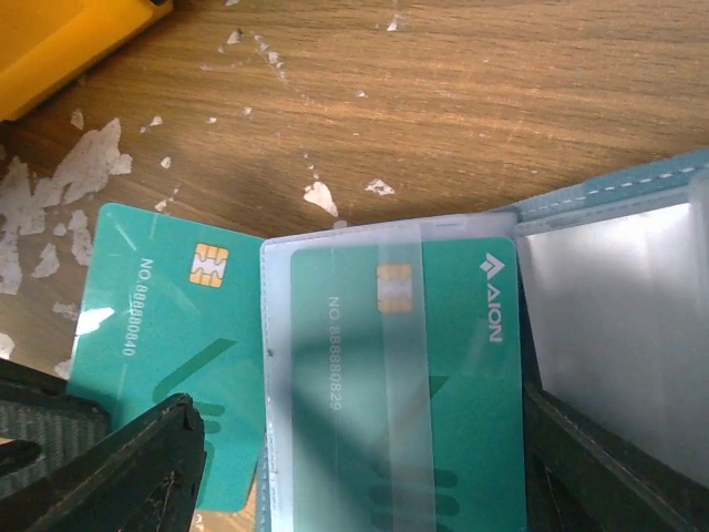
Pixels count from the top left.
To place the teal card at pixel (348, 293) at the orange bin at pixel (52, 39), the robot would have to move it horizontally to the left in the image.
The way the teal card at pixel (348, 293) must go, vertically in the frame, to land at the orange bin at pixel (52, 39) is up.
